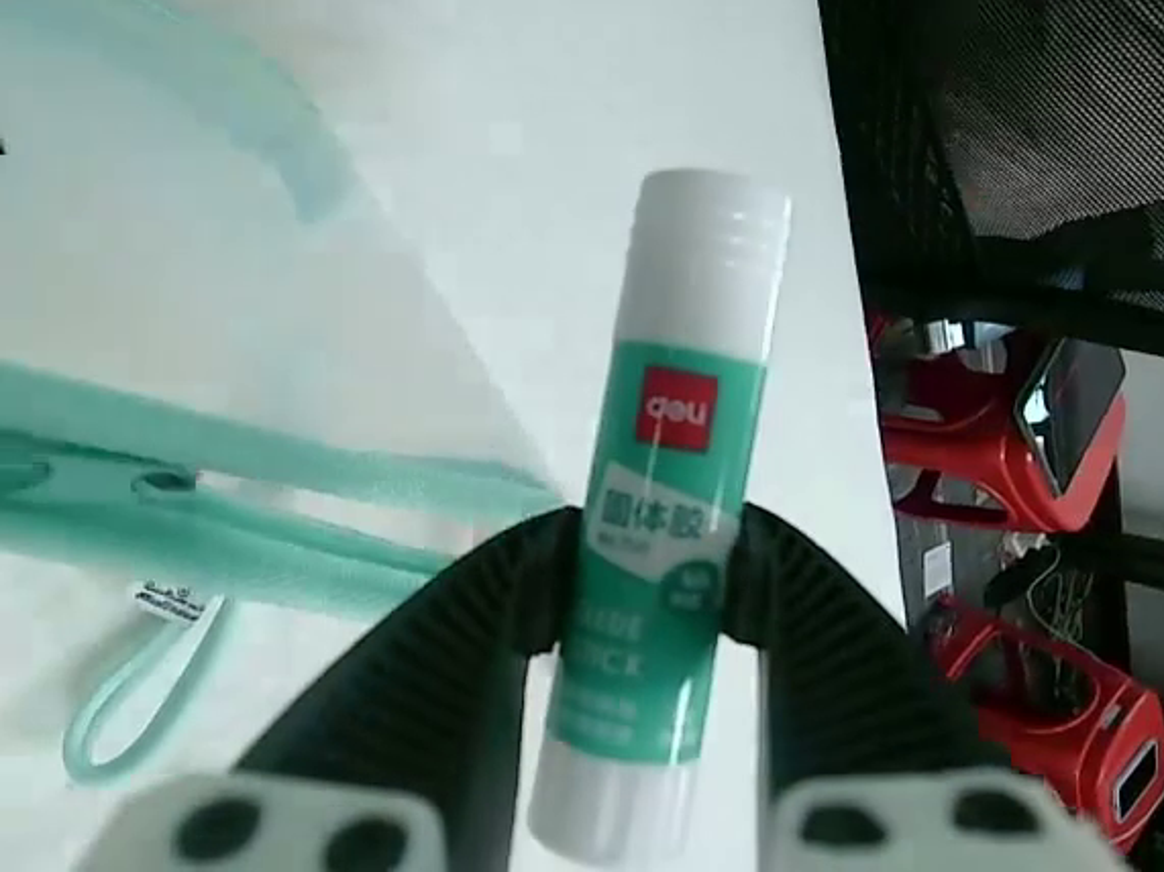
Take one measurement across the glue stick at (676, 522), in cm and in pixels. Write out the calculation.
True size ≈ 2.2 cm
Edge pixels: (585, 506), (735, 533)
Apparent size = √((735 - 585)² + (533 - 506)²) = 152 px
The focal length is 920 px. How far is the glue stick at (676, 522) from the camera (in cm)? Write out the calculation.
Depth = focal length · true size / apparent size = 920 · 2.2 / 152 = 13.3 cm
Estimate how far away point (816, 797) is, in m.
0.079
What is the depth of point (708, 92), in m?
0.453
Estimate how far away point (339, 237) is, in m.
0.328
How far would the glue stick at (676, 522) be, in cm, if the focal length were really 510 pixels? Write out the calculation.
Depth = focal length · true size / apparent size = 510 · 2.2 / 152 = 7.4 cm
